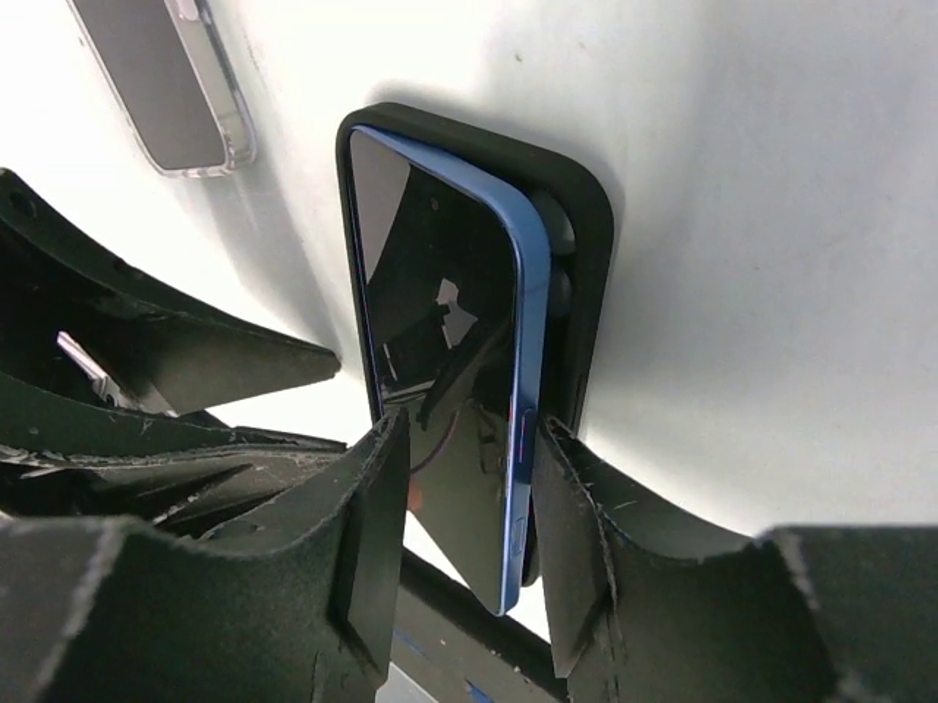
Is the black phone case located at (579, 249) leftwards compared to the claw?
No
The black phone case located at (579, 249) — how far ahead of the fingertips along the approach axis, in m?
Approximately 0.007 m.
